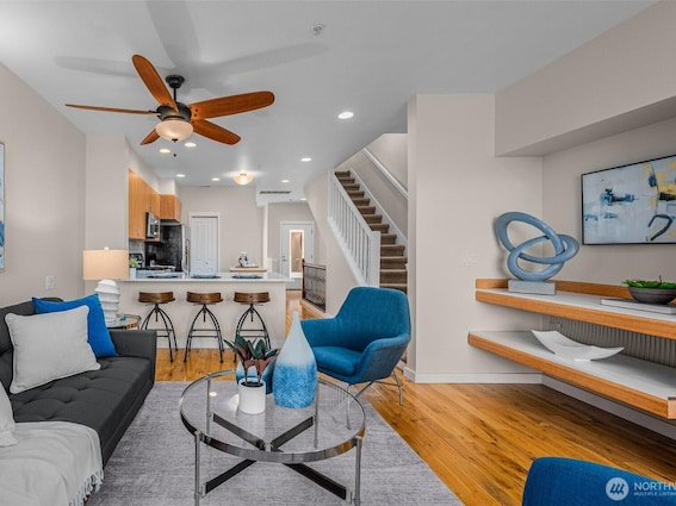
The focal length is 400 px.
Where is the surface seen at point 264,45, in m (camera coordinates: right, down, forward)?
(-0.53, -1.48, 2.85)

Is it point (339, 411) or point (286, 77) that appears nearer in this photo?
point (339, 411)

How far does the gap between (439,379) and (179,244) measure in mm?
6618

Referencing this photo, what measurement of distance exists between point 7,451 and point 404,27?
3.05 m

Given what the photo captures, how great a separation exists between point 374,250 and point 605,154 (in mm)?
2510

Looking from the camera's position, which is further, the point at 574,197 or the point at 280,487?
the point at 574,197

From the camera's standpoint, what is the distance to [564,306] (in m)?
2.90

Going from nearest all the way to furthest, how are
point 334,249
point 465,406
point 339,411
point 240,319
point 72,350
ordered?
point 339,411 < point 72,350 < point 465,406 < point 240,319 < point 334,249

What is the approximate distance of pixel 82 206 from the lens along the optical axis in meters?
4.65

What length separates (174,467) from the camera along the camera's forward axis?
2.25 meters

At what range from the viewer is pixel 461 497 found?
2032 mm

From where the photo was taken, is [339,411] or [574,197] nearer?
[339,411]

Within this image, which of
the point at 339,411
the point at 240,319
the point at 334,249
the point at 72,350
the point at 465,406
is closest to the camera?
the point at 339,411

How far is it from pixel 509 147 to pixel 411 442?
8.89ft

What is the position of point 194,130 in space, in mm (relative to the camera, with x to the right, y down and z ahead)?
(-1211, -1038, 3370)

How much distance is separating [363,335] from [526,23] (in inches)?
102

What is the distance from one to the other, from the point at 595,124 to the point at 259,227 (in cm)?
770

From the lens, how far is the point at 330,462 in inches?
91.6

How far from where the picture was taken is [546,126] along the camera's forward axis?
10.9 feet

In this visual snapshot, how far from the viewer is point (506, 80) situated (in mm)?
3546

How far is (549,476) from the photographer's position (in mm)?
1081

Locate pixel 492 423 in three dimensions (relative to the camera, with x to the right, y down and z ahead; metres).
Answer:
(1.13, 1.25, 2.94)

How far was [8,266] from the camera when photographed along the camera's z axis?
3.17m
